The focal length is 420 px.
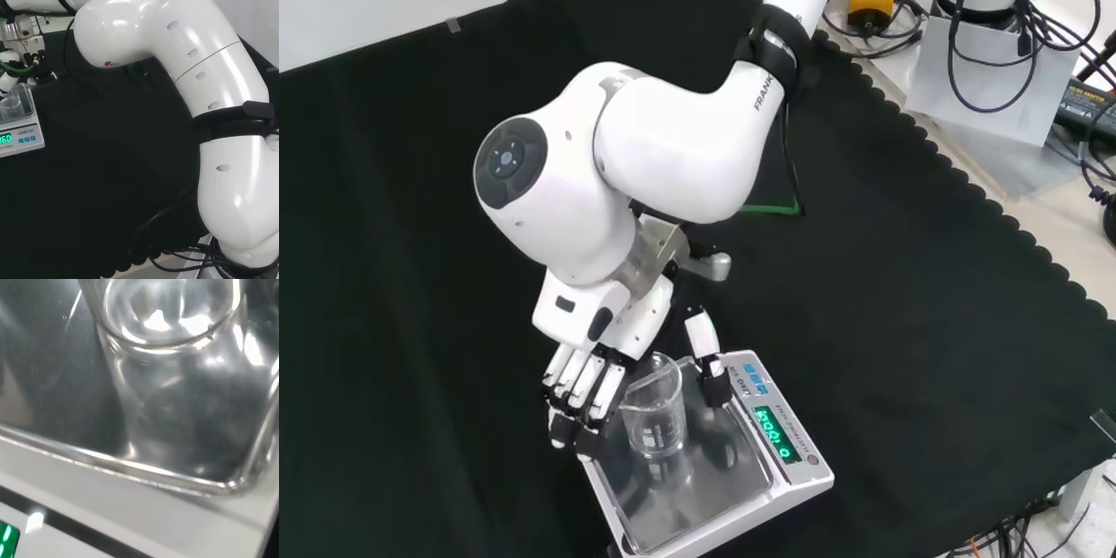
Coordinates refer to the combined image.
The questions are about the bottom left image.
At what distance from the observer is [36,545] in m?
0.16

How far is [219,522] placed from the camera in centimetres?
14.7

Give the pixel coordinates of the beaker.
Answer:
(163, 324)

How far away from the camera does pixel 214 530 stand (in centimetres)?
14.6

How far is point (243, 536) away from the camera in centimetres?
14.3

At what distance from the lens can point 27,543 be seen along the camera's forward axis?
163 millimetres

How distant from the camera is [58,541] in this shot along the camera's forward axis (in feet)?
0.52

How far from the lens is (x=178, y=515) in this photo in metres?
0.15

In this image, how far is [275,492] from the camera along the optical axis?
15.0 cm
